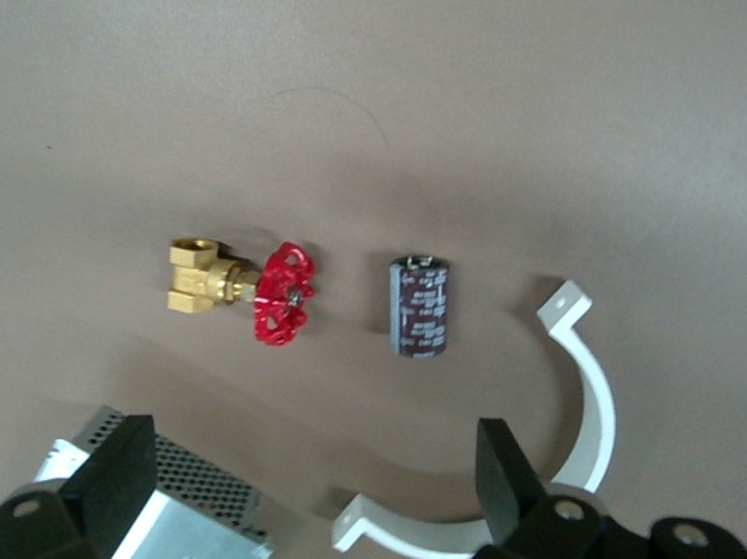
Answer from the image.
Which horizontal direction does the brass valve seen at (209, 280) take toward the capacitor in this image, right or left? right
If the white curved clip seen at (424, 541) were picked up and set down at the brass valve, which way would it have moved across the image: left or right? left
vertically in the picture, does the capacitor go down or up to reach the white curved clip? down
